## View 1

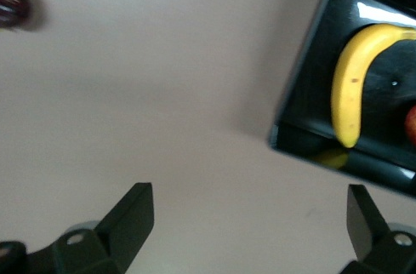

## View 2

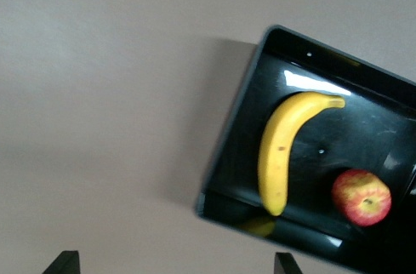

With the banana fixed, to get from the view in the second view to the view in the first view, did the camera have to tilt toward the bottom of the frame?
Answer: yes
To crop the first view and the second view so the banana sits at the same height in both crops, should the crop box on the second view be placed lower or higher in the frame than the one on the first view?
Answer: lower
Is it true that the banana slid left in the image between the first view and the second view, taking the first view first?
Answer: yes
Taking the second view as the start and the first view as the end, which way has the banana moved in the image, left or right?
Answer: right
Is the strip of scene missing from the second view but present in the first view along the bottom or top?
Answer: bottom
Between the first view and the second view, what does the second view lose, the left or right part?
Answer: left
